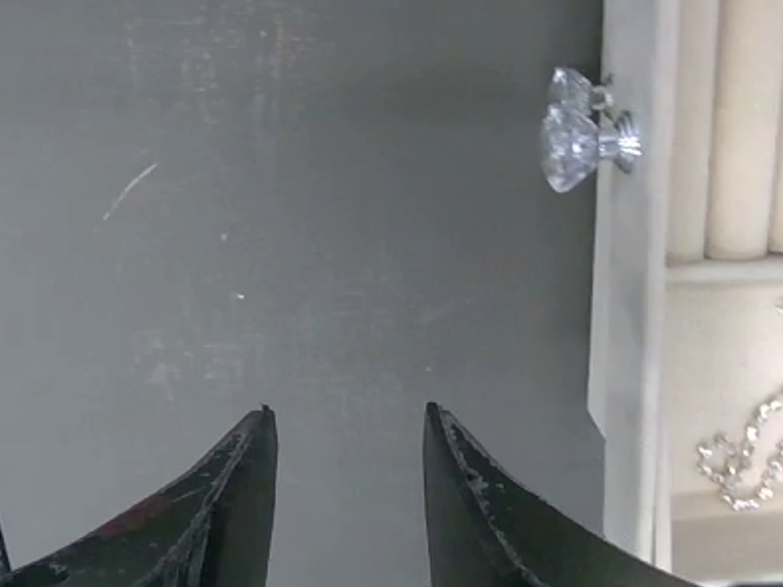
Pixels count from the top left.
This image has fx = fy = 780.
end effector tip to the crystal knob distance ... 80 millimeters
